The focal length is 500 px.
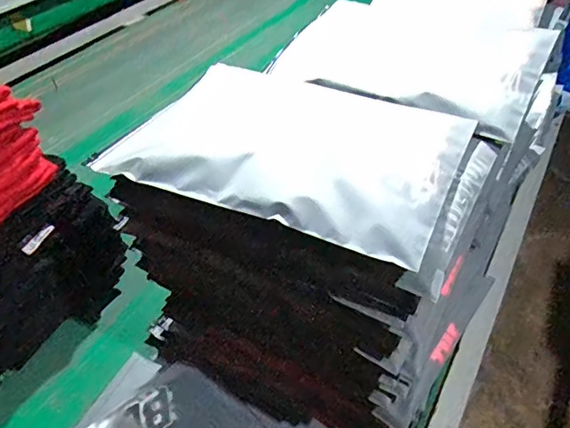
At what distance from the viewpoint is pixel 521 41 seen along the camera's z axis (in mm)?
749

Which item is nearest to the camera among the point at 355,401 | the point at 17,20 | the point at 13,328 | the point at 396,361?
the point at 396,361

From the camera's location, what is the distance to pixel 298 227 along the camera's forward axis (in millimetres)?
432

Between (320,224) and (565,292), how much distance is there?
1.643m

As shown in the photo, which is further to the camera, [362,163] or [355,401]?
[355,401]

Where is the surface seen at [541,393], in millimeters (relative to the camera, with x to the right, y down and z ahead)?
(776, 542, 1507)

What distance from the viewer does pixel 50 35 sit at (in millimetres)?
1912

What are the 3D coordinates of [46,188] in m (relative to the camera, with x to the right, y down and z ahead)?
(-0.324, -0.035, 0.676)

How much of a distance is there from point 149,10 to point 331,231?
1.416 meters

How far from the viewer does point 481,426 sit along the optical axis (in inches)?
52.87

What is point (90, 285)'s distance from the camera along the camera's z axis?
2.424 ft

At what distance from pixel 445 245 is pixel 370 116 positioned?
20.4 cm

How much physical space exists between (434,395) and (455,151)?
298 mm

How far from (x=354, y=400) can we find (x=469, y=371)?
34.3 centimetres

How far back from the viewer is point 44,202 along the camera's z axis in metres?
0.677

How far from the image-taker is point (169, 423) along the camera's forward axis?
1.968 feet

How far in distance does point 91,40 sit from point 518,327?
167.7 centimetres

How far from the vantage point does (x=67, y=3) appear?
1.920 meters

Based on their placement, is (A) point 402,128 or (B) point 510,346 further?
(B) point 510,346

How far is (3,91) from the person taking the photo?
587 millimetres

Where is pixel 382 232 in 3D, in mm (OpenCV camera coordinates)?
(83, 16, 426)

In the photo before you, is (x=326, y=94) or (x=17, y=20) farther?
(x=17, y=20)

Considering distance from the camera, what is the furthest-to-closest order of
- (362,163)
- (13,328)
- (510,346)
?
(510,346) > (13,328) > (362,163)
